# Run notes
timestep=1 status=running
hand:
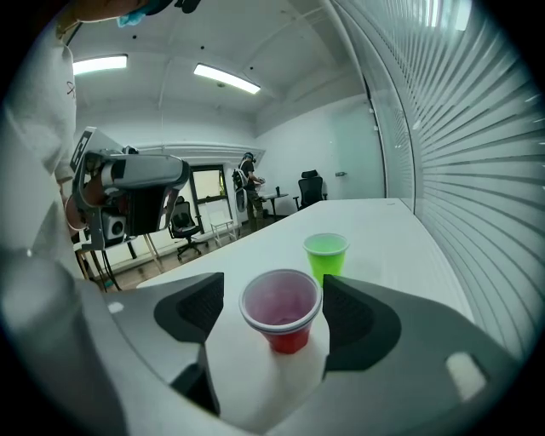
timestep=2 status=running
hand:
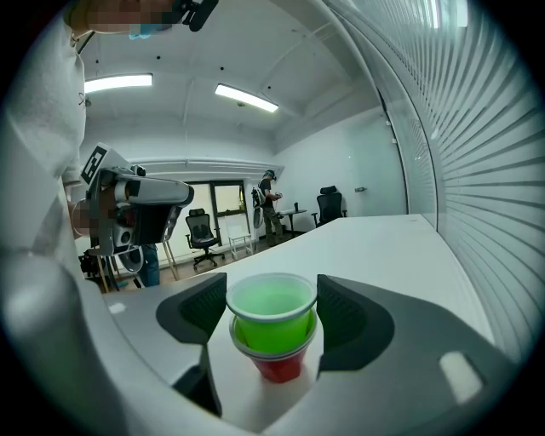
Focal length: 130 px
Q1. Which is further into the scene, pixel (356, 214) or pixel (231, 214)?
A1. Pixel (231, 214) lies farther out.

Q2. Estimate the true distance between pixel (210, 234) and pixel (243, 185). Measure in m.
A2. They're about 1.82 m apart.

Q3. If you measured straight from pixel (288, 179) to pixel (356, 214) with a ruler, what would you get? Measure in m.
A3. It's about 2.17 m.

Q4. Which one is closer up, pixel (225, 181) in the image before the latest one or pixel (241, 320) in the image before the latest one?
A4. Pixel (241, 320) in the image before the latest one, it seems.

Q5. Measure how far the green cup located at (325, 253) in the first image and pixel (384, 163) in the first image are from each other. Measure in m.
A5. Around 2.75 m.

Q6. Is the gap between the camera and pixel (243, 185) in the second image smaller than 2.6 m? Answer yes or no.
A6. No

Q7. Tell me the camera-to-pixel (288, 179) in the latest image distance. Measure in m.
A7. It's roughly 3.82 m from the lens.

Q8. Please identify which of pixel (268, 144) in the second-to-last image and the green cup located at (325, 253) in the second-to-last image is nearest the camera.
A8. The green cup located at (325, 253) in the second-to-last image, it seems.

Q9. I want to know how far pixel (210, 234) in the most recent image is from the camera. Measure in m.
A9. Its depth is about 2.77 m.

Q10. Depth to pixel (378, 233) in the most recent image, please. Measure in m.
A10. The camera is 0.48 m from pixel (378, 233) in the most recent image.

